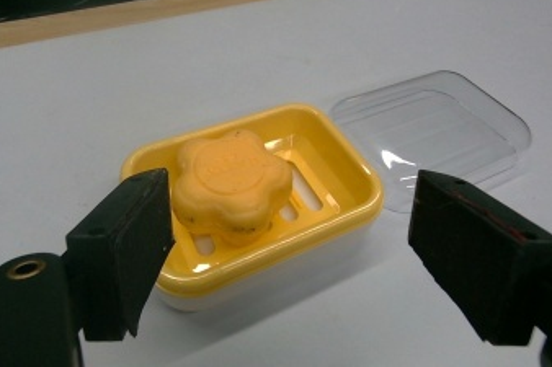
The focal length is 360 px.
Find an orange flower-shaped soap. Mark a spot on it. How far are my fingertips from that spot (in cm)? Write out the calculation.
Where the fingertips would meet: pixel (286, 195), depth ≈ 11.4 cm
Orange flower-shaped soap: pixel (232, 181), depth ≈ 17.5 cm
Ahead = object depth - fingertip depth = 17.5 - 11.4 = 6.1 cm
Right of the fingertips ≈ -2.1 cm
Down from the fingertips ≈ -0.2 cm
Total distance = √(ahead² + right² + down²) = √(6.1² + (-2.1)² + (-0.2)²) = 6.5 cm
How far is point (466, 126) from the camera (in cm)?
28.0
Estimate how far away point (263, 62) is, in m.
0.320
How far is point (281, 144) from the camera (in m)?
0.238
